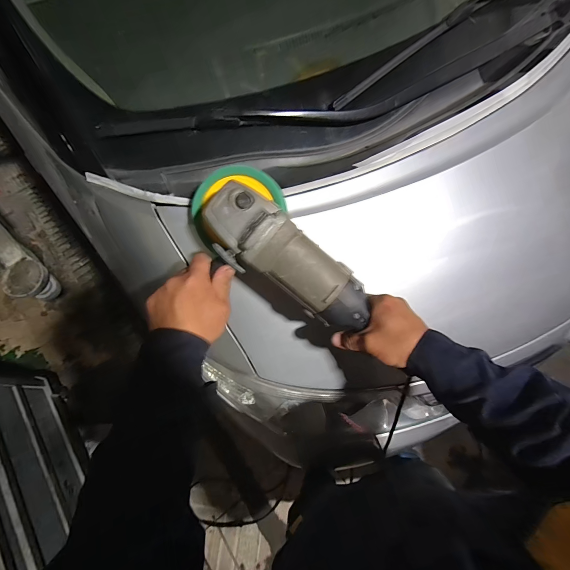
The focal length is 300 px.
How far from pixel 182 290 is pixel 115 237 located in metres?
0.30

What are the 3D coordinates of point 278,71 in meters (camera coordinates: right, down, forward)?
(-0.014, -0.426, 0.593)

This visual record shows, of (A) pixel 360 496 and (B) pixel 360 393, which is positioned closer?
(A) pixel 360 496

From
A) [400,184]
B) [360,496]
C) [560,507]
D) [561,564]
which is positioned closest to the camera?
[561,564]

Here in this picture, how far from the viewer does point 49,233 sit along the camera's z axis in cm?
180.6

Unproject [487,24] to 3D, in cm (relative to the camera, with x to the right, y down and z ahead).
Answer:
(46.3, -59.8, 68.1)

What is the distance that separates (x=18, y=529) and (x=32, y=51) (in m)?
1.17

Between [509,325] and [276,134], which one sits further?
[509,325]

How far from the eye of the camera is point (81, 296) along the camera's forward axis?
4.840ft

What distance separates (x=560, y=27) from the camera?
734 mm

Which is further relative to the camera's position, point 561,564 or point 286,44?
point 286,44

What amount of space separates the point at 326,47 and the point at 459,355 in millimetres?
622

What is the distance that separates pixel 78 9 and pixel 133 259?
1.474ft

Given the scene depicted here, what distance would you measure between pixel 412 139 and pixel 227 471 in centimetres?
144.6

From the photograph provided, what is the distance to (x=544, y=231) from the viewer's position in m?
0.99

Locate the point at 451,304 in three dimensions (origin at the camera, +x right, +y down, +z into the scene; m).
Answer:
(0.746, 0.089, 1.331)

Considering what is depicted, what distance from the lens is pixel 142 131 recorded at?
499 mm

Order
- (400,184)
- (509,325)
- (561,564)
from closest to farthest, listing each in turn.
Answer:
(561,564)
(400,184)
(509,325)

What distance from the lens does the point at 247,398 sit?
628mm

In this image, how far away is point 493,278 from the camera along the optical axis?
46.46 inches

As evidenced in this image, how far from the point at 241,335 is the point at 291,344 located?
93mm

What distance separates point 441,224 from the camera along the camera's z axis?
49.13 inches

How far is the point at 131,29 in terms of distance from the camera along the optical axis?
0.58 metres
